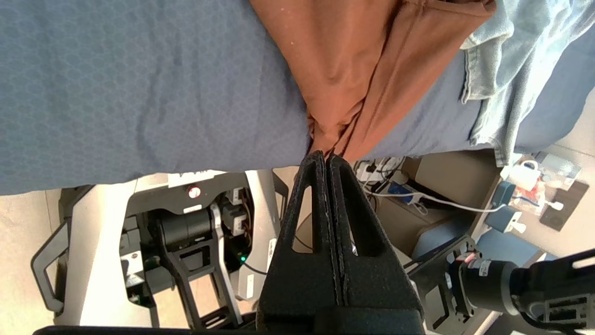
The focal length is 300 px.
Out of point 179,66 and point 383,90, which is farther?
point 383,90

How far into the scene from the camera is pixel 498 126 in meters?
0.66

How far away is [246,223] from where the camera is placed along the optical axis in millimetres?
830

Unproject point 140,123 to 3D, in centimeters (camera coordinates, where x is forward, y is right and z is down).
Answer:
(22.6, -12.0, -3.5)

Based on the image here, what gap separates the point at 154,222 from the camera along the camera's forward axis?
67.1 cm

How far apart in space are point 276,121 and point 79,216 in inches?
17.54

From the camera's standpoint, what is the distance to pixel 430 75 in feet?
1.06

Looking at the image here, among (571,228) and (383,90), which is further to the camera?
(571,228)

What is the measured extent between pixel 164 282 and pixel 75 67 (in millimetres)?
691

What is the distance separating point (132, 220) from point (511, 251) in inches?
57.93

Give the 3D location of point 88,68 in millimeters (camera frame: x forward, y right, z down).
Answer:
(187, -132, -64)

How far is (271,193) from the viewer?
80.3 centimetres

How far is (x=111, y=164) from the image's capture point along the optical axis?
0.24 meters

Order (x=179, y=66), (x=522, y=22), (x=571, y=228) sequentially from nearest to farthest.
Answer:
(x=179, y=66) < (x=522, y=22) < (x=571, y=228)

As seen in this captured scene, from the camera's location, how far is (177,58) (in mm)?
213

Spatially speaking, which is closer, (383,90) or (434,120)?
(383,90)

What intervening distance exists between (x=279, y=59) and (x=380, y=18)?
10.6 centimetres

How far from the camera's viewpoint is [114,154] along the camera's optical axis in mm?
233

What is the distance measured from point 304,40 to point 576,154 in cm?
149.1

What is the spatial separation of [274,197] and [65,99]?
0.64m

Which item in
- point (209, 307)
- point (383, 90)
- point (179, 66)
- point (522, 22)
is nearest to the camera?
point (179, 66)

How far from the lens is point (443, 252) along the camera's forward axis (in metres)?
0.51

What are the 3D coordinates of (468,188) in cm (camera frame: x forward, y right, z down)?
(125.2, 69.7, 7.4)
